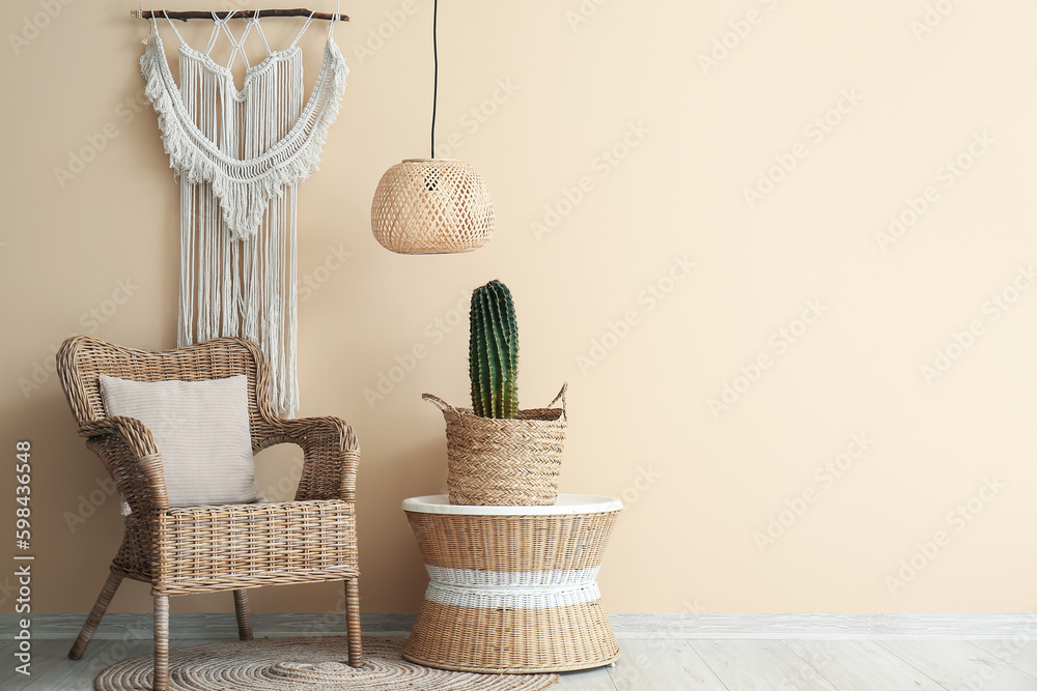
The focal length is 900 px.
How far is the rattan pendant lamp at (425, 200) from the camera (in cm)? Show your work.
Endpoints: (371, 208), (493, 208)
Physical size ≈ 34.1 cm
Size in the image = 493 - 371 = 122 px
Depth = focal length * physical size / size in the image = 900 * 34.1 / 122 = 251.6 cm
